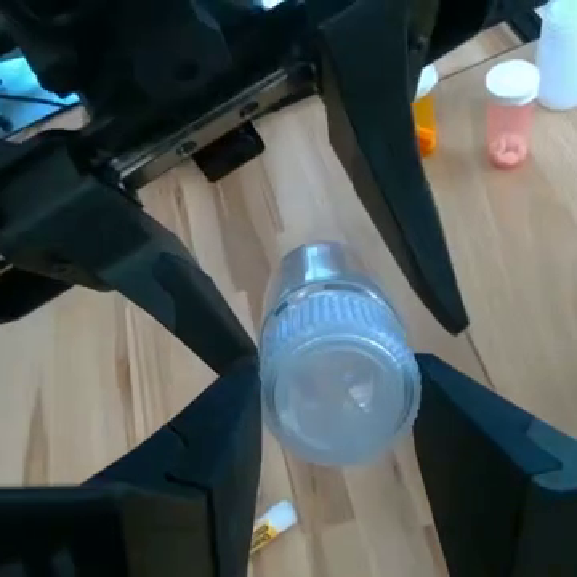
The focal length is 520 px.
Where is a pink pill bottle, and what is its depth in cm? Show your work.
Position in the image: (512, 79)
Endpoints: (488, 114), (531, 114)
Apparent size = 531 - 488 = 43 px
Actual size ≈ 2.2 cm
Distance = focal length × actual size / apparent size = 520 × 2.2 / 43 = 26.6 cm
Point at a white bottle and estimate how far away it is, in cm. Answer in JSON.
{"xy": [572, 34], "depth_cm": 28.4}
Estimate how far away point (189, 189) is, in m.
0.60
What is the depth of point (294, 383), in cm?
9.7
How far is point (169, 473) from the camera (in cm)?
6.1
